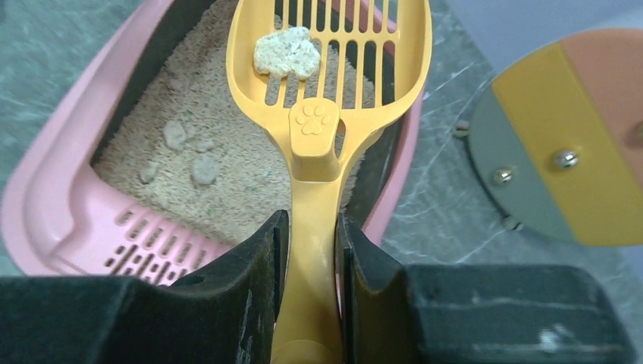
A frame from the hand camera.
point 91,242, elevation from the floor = 7.9 centimeters
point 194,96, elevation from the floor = 2.4 centimeters
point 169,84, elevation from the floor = 2.0 centimeters
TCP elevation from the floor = 20.1 centimeters
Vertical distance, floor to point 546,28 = 9.5 centimeters
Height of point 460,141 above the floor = 0.0 centimeters
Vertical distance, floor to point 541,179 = 9.5 centimeters
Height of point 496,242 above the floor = 0.0 centimeters
